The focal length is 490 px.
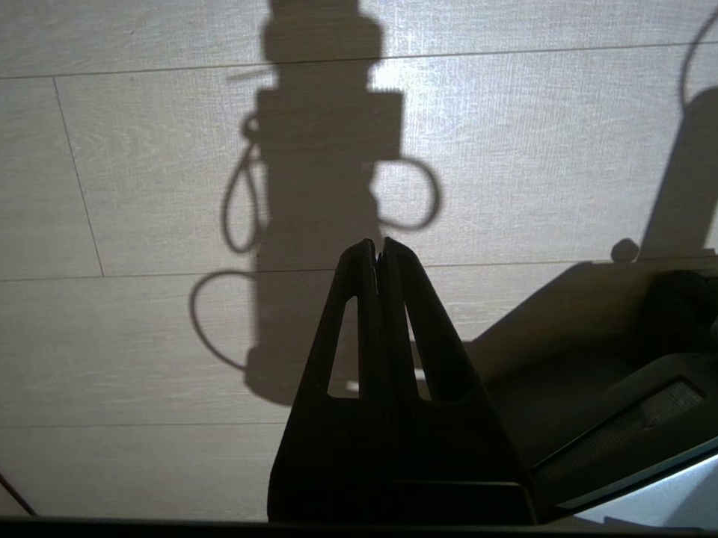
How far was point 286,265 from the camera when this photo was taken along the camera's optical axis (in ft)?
1.614

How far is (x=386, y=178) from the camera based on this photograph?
1.513 feet

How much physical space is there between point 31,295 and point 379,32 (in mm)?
441

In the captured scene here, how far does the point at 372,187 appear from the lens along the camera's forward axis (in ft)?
1.522

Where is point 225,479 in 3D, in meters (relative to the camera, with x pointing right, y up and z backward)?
(-0.171, -0.269, -0.614)

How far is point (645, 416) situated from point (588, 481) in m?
0.055

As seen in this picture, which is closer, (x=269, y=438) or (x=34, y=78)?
(x=34, y=78)

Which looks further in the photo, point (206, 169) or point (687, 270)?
point (687, 270)

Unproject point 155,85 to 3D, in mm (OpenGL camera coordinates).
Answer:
(-180, 163, -424)

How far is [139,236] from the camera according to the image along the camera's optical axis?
477mm

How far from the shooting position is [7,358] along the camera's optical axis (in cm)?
53.6

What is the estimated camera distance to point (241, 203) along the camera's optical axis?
467 millimetres

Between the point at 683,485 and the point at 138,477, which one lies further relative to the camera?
the point at 138,477

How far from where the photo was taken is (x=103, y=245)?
18.94 inches

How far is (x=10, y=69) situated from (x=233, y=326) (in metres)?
0.312

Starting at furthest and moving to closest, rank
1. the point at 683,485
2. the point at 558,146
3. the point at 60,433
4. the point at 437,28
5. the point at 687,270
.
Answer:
1. the point at 60,433
2. the point at 687,270
3. the point at 558,146
4. the point at 437,28
5. the point at 683,485

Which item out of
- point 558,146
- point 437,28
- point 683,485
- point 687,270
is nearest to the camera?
point 683,485

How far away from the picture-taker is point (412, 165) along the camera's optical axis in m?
0.457

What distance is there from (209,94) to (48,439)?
0.476 metres

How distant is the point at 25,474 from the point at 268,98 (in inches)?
22.93

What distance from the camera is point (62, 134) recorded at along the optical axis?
43.8 cm

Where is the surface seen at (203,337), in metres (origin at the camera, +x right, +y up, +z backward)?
(-0.169, -0.074, -0.523)

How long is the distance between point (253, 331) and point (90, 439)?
272 millimetres
